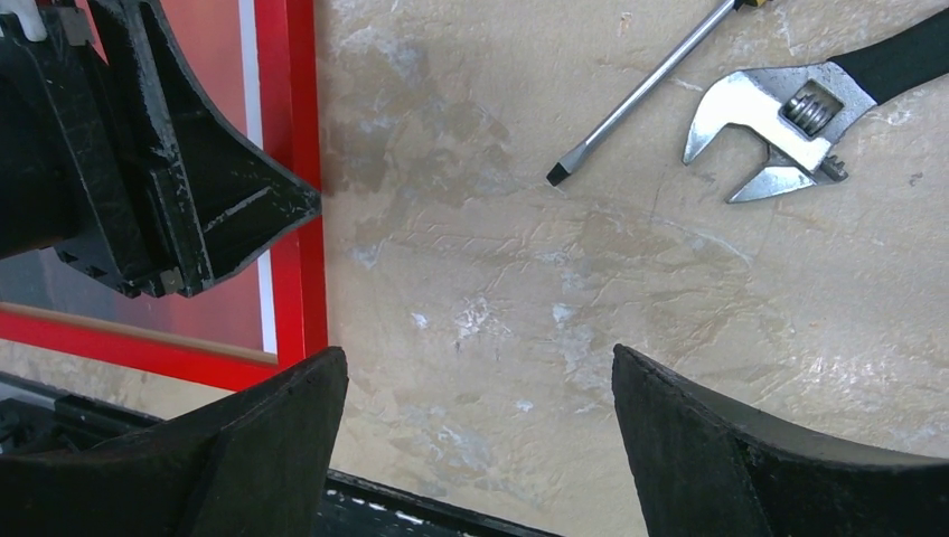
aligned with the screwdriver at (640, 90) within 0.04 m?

no

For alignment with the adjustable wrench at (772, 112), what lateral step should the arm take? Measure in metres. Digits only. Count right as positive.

0.109

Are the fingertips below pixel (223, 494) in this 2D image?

no

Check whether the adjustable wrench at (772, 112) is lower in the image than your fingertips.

no

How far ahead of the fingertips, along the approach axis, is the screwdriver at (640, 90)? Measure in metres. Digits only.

0.108

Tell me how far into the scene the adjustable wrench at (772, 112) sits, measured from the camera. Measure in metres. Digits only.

0.178

